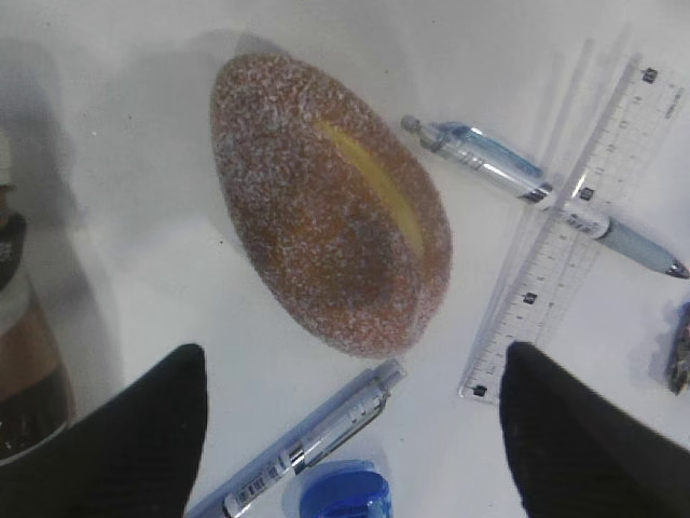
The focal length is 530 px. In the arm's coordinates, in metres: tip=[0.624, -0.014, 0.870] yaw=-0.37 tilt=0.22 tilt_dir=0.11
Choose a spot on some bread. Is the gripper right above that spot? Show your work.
Bread: pixel (323, 206)
Spot straight below the gripper: (330, 318)
Error right in the image ~ -0.002 m
Error up in the image ~ 0.033 m
Image right, in the arm's axes = (cos(yaw), sin(yaw)) = (cos(-0.37), sin(-0.37)) = (0.932, -0.362)
Image up, in the arm's axes = (-sin(yaw), cos(yaw)) = (0.362, 0.932)
Move = error right * image right + error up * image up = -0.002 * (0.932, -0.362) + 0.033 * (0.362, 0.932) = (0.010, 0.031) m
Goal = tip + move = (0.624, -0.014) + (0.010, 0.031) = (0.634, 0.017) m
Distance to move = sqrt(0.010**2 + 0.031**2) = 0.033 m
Lined up (within 0.02 m)? 0.033 >= 0.02, so no
